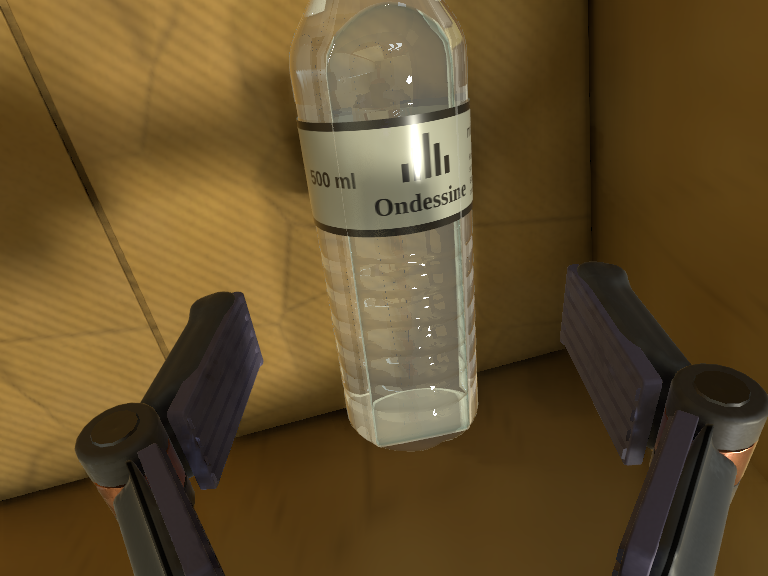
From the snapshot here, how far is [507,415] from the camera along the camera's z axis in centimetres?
25.7

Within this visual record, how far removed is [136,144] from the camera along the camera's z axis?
0.208 m

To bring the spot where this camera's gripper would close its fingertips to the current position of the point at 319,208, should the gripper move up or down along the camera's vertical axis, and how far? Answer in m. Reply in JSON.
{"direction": "up", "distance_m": 0.039}

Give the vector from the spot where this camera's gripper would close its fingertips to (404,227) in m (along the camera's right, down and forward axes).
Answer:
(0.001, -0.031, 0.040)

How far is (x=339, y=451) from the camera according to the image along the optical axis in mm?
259

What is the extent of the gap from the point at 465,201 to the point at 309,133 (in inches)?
2.38

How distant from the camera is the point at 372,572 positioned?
209 millimetres

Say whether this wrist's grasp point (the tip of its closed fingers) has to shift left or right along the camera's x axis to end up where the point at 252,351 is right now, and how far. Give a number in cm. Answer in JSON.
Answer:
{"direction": "left", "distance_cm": 4.1}

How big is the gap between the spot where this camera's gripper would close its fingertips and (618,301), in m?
0.052

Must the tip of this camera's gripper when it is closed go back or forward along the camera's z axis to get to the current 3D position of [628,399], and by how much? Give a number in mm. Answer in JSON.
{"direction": "back", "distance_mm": 35}

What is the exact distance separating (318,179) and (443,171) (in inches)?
1.72

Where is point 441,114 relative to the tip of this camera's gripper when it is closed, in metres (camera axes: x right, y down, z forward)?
(0.013, -0.066, 0.030)

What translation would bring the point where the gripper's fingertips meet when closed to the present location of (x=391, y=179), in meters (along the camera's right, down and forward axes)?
(-0.003, -0.046, 0.033)

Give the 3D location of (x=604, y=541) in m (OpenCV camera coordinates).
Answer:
(0.085, 0.097, 0.196)

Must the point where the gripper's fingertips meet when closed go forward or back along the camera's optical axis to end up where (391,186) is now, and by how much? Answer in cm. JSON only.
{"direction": "forward", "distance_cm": 3.4}

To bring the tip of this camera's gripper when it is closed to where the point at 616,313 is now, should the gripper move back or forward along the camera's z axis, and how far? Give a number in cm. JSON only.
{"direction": "back", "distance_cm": 2.5}

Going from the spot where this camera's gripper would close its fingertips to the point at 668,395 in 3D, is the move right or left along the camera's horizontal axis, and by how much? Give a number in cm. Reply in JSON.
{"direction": "right", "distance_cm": 4.7}

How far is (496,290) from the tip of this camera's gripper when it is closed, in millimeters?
140

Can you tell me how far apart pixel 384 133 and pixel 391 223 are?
0.098 feet

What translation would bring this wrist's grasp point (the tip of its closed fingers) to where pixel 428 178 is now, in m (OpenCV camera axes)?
(0.009, -0.047, 0.035)
